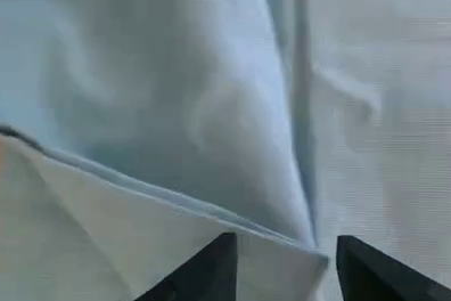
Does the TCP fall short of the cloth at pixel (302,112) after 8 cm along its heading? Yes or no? No
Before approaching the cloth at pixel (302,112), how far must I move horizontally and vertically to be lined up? Right by 0.6 cm, then up by 3.4 cm
